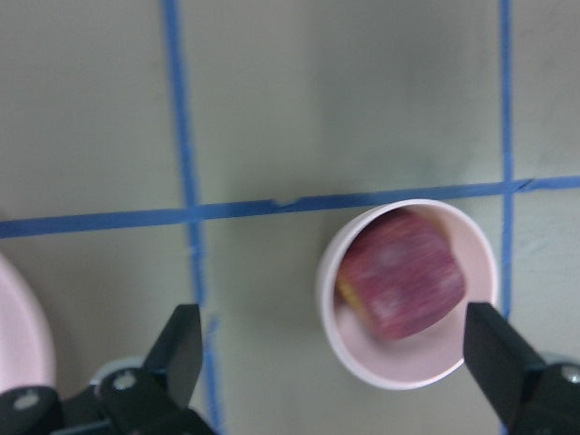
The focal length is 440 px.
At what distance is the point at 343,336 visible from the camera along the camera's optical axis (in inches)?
11.24

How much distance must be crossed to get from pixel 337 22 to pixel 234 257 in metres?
0.173

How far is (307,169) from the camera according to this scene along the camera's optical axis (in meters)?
0.301

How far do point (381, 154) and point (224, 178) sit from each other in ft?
0.372

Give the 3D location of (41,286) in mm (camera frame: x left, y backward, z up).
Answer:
(147, -265, -41)

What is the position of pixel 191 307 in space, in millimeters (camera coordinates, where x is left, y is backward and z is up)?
(32, -143, -29)

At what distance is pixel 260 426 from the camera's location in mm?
314

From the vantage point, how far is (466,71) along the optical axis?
1.066ft

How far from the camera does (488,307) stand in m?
0.138

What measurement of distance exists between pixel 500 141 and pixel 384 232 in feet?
0.485

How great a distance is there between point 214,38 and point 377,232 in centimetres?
15.7

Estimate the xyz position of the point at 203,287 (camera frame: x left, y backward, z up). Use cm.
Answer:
(5.7, -29.1, -4.6)

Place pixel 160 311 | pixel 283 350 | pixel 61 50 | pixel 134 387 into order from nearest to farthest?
1. pixel 134 387
2. pixel 61 50
3. pixel 160 311
4. pixel 283 350

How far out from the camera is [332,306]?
28.9 centimetres

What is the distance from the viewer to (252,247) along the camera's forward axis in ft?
0.974

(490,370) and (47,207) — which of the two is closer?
(490,370)

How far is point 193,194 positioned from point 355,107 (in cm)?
12.6

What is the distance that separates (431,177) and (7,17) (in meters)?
0.287

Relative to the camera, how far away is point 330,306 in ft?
0.865

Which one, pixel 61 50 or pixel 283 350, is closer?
pixel 61 50

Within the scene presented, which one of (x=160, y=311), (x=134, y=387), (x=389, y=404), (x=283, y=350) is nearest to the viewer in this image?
(x=134, y=387)

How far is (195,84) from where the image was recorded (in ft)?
0.901

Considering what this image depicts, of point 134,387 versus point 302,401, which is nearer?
point 134,387
